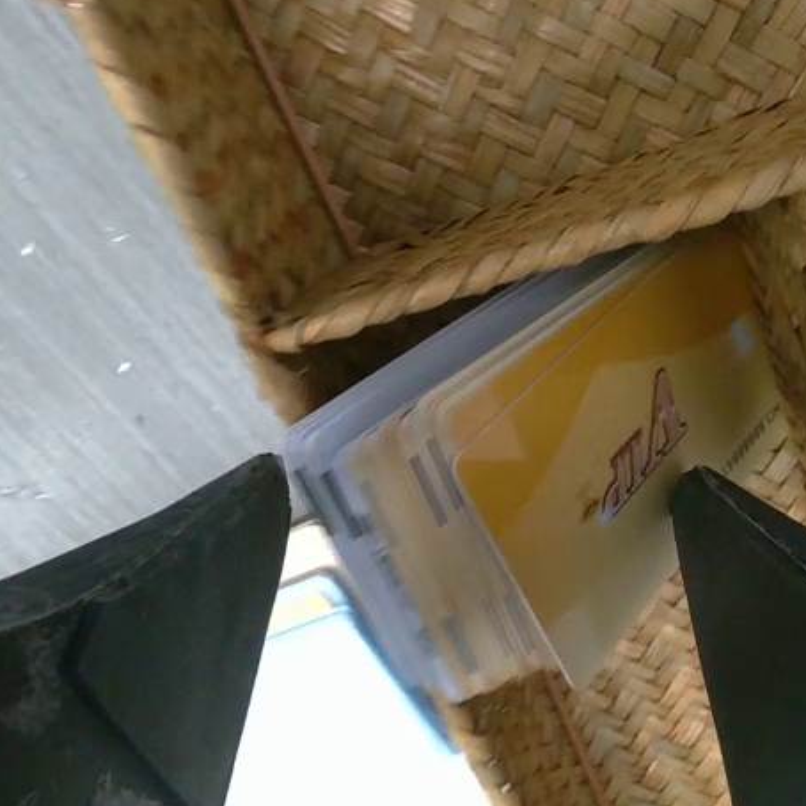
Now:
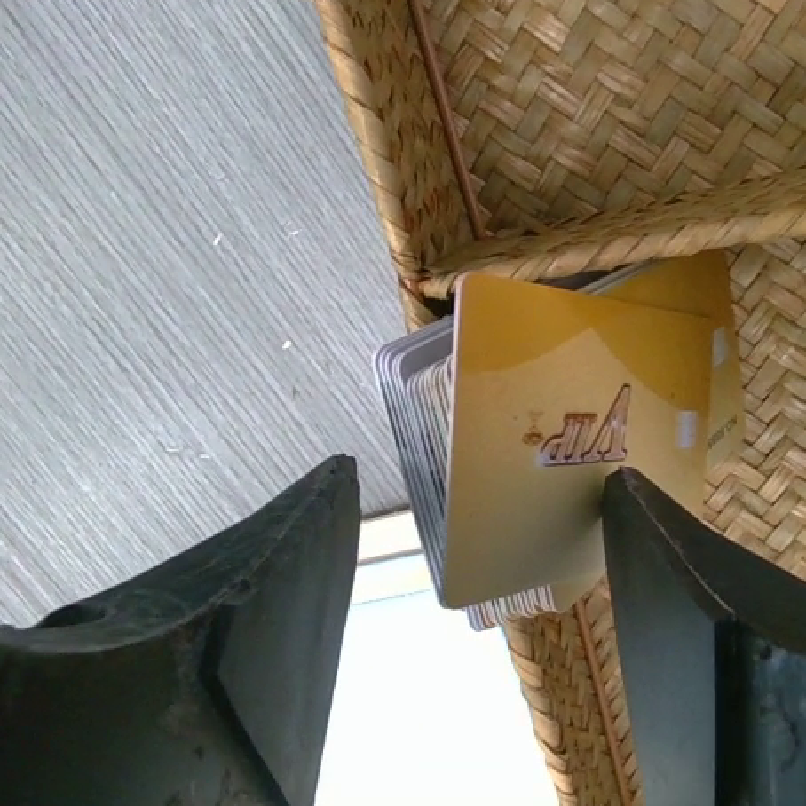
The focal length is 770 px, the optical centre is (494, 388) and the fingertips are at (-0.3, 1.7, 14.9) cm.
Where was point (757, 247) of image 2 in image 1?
[651, 245]
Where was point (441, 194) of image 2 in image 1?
[295, 216]
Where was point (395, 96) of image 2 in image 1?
[212, 111]
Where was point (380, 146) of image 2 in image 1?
[185, 179]
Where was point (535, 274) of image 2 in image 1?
[395, 310]
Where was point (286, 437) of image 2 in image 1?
[137, 470]
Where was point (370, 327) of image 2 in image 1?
[217, 345]
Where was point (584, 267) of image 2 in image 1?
[454, 293]
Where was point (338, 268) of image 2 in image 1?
[175, 280]
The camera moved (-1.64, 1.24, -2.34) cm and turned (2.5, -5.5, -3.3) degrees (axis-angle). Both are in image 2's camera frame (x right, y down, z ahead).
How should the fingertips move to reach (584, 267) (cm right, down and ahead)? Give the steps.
In image 1: (454, 293)
Lens distortion: small
Without the rotation = (454, 293) rotated by (-2.5, 5.5, 3.3) degrees = (533, 327)
Shift in y = 327 - 267 = 60 px
Pixels from centre = 327 - 388 = -61 px
Depth = (focal length * move down - pixels from centre * move ahead) / shift = (770 * 1.24 - (-61) * (-2.34)) / 60 = (954.8 - 142.74) / 60 = 812.06 / 60 = 13.5 cm
Right of the camera = (x - centre x) * depth / focal length = (584 - 494) * 13.5 / 770 = 1.6 cm
Down from the camera = (y - centre y) * depth / focal length = (267 - 388) * 13.5 / 770 = -2.1 cm
From the fingertips = (right, down, depth) - fingertips = (1.6, -2.1, 13.5) - (-0.3, 1.7, 14.9) = (1.9, -3.8, -1.4) cm
Is that point where the fingertips would close? no
